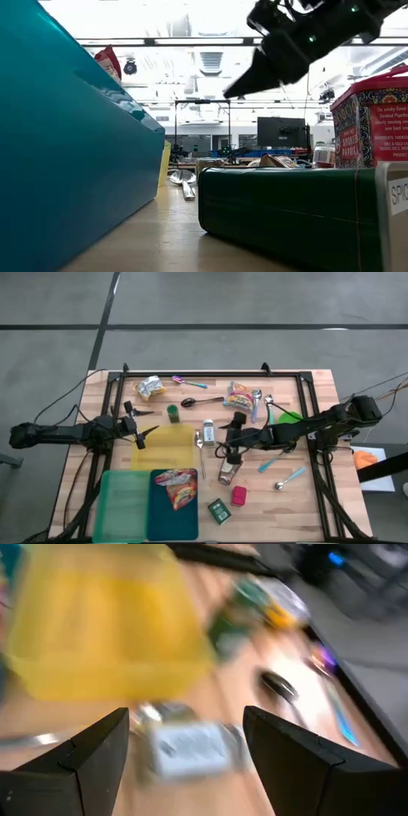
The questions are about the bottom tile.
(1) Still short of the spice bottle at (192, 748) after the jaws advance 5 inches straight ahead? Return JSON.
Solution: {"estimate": false}
